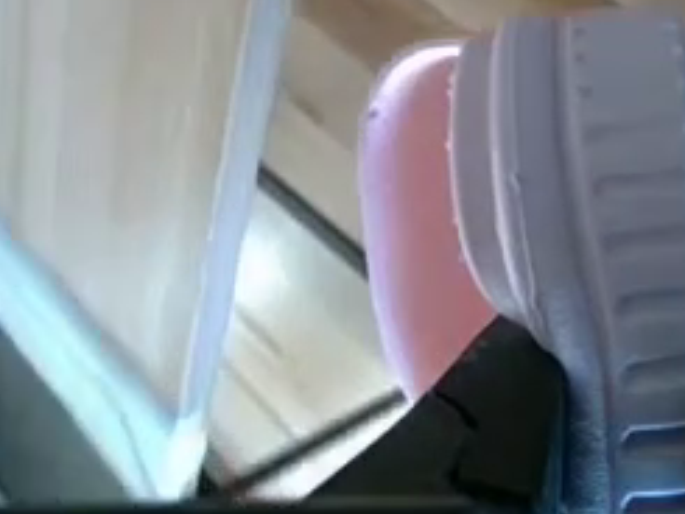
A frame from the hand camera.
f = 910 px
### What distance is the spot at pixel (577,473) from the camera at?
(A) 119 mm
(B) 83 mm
(B) 83 mm

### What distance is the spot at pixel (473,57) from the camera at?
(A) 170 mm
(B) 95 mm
(B) 95 mm

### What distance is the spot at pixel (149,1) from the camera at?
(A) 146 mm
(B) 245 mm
(B) 245 mm

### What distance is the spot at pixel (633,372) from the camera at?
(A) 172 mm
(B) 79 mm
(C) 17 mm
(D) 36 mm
(B) 79 mm

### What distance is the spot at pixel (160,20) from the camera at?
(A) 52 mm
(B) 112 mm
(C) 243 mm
(C) 243 mm

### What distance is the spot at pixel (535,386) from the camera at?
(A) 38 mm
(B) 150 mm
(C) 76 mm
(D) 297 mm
(C) 76 mm

